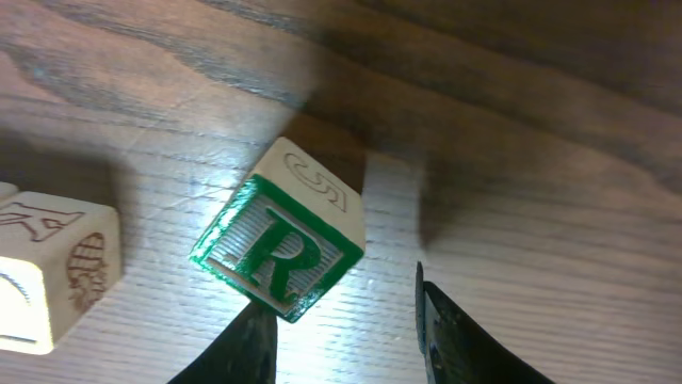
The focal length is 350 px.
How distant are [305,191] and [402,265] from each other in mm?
49

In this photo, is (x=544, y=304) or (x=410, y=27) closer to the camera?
(x=410, y=27)

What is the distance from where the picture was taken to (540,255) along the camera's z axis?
10.8 cm

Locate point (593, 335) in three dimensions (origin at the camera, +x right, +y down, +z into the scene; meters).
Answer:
(0.089, 0.051, 0.119)

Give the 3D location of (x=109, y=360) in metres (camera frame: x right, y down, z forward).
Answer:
(-0.087, 0.065, 0.131)

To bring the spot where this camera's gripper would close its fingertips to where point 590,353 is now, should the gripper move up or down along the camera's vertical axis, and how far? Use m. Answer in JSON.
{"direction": "down", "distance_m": 0.023}

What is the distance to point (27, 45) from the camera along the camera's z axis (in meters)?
0.090

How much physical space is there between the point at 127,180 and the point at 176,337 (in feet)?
0.200

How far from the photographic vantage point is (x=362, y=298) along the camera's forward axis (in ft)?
0.381

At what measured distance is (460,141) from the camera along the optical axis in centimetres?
9.6

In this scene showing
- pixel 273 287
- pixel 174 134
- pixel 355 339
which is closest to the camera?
pixel 273 287

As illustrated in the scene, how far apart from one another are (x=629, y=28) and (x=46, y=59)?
0.489ft

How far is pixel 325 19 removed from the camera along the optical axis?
8.5 cm

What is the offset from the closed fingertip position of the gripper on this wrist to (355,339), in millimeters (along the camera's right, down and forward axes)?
(7, 18, 28)

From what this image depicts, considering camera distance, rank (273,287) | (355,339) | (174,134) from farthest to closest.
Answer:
(355,339) → (174,134) → (273,287)

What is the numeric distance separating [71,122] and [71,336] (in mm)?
83

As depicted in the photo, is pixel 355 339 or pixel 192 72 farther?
pixel 355 339

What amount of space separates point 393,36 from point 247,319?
0.076 m

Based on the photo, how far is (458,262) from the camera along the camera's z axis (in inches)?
4.33

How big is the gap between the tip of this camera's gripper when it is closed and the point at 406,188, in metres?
0.041

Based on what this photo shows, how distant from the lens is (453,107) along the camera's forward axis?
0.303ft

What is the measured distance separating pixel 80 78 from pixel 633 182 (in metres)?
0.157

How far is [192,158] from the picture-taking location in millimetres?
100

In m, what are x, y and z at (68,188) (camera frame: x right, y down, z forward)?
(-0.082, -0.001, 0.104)

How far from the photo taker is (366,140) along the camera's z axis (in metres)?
0.096

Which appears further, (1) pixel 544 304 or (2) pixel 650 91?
(1) pixel 544 304

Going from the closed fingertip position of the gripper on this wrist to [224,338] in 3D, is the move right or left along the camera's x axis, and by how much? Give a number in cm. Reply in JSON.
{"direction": "left", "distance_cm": 2.2}
